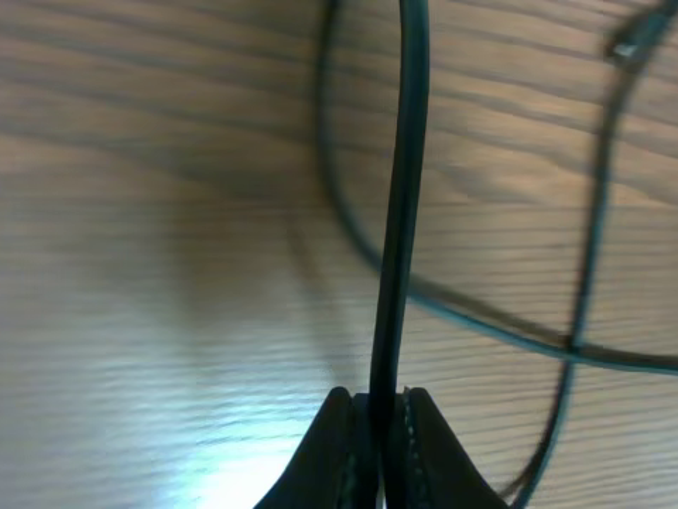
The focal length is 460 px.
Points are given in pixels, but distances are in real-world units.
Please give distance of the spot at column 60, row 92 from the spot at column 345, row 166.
Looks like 8.9 cm.
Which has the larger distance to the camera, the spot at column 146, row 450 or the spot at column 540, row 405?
The farther one is the spot at column 540, row 405.
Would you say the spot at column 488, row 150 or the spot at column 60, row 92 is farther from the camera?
The spot at column 488, row 150, it's more distant.
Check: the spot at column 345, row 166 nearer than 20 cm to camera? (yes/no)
yes
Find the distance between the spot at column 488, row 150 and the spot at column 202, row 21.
They're about 10.8 cm apart.
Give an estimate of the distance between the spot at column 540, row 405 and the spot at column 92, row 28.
They're about 20.4 cm apart.
